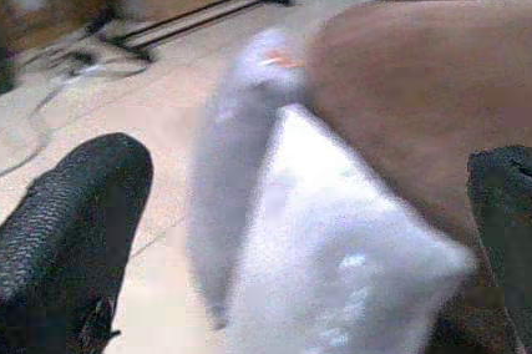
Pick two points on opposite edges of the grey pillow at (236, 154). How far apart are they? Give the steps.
True span: about 40.7 cm
Opposite edges: (194, 277), (279, 32)
Span in pixels = sqrt((279 - 194)^2 + (277 - 32)^2) = 259 px
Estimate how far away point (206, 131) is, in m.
0.717
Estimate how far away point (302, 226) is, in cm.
43.5
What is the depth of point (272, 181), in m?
0.501
